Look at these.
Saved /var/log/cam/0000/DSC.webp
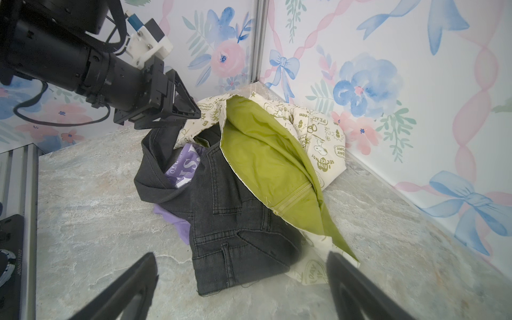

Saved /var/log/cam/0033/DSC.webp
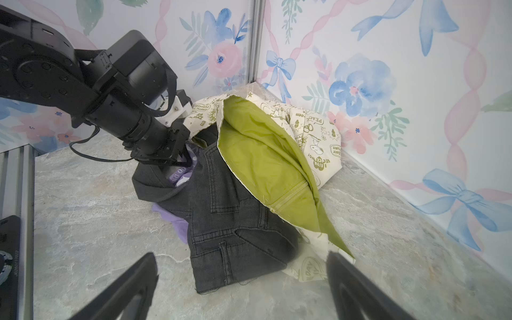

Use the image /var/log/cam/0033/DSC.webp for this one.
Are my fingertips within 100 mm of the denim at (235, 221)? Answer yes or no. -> No.
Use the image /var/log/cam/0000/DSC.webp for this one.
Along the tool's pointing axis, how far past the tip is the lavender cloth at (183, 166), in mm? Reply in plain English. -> Approximately 281 mm.
